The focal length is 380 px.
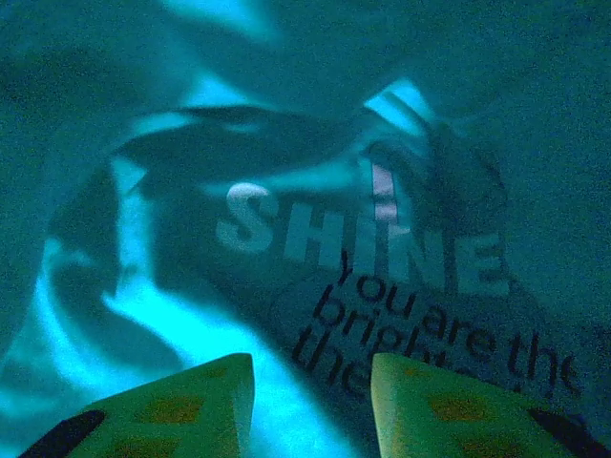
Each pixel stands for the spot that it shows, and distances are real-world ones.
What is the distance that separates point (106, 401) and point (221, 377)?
0.83 inches

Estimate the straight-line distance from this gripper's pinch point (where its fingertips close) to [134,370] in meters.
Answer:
0.077

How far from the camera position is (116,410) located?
0.211 feet

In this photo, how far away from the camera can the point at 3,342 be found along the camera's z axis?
0.435 feet

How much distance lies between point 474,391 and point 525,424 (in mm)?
12

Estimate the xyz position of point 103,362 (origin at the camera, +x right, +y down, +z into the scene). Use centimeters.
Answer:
(-7.3, 4.7, 13.4)

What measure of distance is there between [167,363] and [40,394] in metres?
0.043

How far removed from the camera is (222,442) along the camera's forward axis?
0.214 feet

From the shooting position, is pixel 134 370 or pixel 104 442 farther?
pixel 134 370

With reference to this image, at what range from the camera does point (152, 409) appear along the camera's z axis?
0.069 metres

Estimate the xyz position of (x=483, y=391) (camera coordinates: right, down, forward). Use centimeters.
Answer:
(3.3, 3.0, 7.0)

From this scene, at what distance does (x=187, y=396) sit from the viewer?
0.233 feet

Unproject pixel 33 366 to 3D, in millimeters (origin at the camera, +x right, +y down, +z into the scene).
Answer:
(-97, 47, 131)

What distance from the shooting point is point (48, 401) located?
0.127m

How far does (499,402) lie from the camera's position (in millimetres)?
66

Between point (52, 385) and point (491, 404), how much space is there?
0.139 m

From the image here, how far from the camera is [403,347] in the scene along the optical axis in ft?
0.471

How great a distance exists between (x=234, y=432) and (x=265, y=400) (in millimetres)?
64

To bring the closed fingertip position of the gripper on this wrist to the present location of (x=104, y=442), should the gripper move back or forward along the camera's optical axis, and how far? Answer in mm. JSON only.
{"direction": "back", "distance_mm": 36}

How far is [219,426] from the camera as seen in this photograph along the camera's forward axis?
0.207ft
